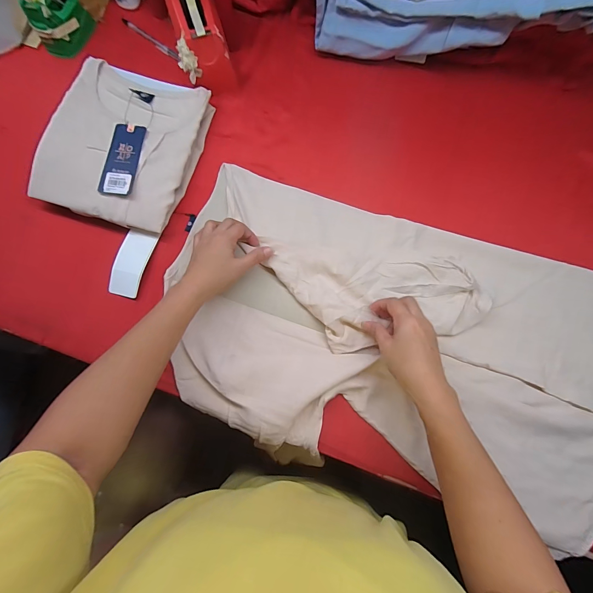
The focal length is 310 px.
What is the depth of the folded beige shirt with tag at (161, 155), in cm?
48.4
